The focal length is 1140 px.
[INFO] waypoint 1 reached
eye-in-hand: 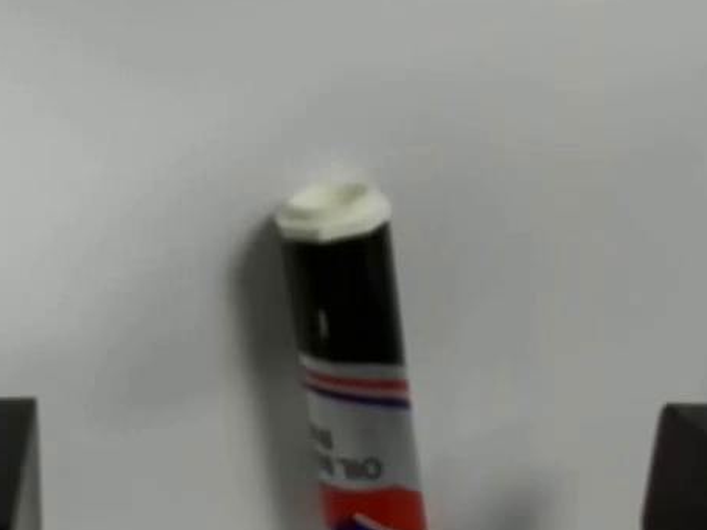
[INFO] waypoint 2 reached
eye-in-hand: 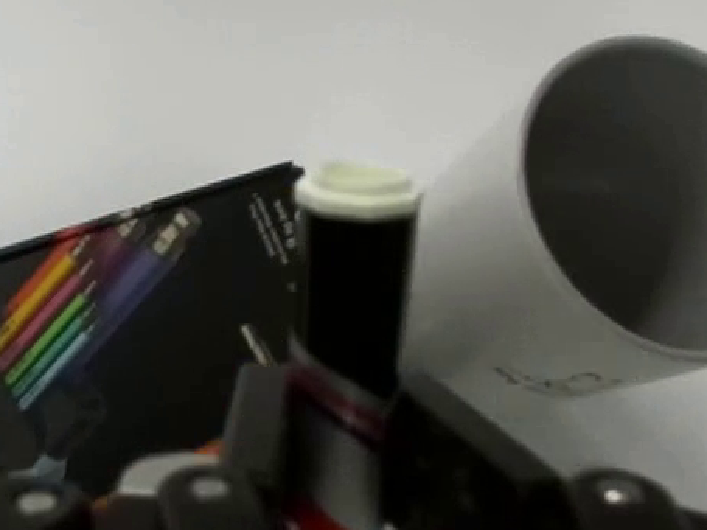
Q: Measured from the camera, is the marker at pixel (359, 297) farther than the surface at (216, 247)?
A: No.
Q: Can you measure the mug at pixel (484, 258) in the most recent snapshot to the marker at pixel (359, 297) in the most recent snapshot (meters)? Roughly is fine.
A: Roughly 0.17 metres in a straight line.
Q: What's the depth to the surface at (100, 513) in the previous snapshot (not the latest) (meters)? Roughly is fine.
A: 0.19 metres.
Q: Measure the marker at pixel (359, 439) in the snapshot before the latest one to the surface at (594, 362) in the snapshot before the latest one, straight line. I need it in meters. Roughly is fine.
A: 0.04 metres
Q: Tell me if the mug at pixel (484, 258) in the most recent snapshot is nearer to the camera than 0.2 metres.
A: No.
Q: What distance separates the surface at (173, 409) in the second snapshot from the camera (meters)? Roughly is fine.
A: It's about 0.32 metres away.
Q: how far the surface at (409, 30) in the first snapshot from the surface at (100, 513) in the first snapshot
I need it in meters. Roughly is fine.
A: Roughly 0.09 metres.
